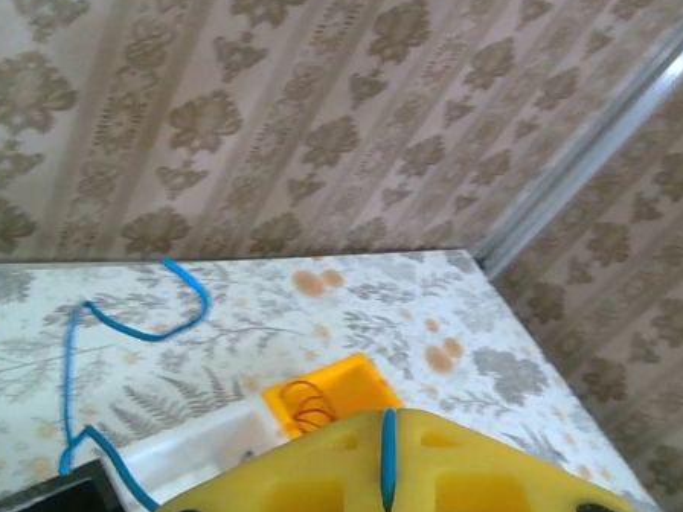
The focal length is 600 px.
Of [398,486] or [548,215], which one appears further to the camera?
[548,215]

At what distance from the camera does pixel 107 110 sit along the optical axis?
0.47 m

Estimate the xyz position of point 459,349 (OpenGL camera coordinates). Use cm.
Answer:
(15.0, -11.8, -75.0)

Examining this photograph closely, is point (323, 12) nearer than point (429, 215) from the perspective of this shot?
Yes

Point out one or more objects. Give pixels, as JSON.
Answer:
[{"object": "thin blue cable", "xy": [386, 460]}]

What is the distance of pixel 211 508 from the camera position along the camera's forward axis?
0.07 m

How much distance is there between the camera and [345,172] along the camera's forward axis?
0.66m

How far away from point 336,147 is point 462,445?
1.831ft

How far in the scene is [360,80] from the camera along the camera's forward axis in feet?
1.84

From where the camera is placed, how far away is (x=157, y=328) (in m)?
0.55

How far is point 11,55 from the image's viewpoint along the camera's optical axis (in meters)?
0.40

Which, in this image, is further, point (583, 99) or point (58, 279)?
point (583, 99)

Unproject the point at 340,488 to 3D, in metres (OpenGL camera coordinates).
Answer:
(0.000, -0.028, -0.073)

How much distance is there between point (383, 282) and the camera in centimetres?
76.7

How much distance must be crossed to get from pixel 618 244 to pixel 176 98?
63.9cm

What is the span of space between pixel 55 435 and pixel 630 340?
0.71 metres

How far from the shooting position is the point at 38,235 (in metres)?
0.53

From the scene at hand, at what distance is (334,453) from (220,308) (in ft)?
1.75
